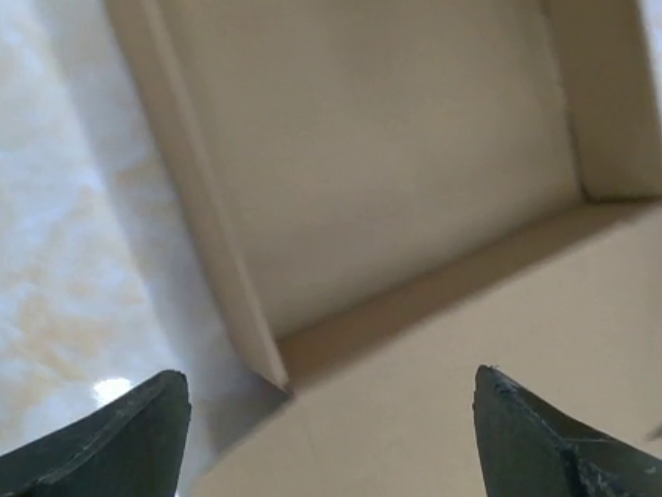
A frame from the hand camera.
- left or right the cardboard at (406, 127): right
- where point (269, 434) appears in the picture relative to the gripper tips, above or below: below
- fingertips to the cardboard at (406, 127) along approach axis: 0.214 m
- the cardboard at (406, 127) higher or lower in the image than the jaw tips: higher
